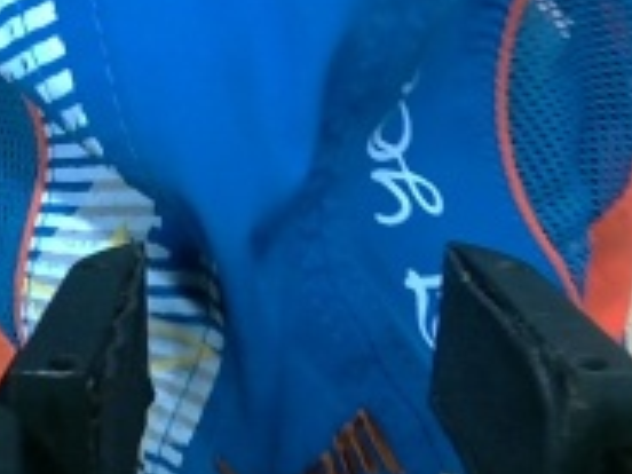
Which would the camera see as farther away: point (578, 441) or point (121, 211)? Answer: point (121, 211)
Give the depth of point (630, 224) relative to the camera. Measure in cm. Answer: around 16.2 cm
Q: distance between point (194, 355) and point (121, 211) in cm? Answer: around 2.7 cm
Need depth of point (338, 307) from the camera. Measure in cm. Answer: around 11.4 cm
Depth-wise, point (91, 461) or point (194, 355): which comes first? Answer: point (91, 461)
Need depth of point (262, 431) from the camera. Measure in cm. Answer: around 10.3 cm
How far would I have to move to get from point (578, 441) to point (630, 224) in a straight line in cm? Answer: around 10.1 cm
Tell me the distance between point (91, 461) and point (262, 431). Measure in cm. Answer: around 3.7 cm
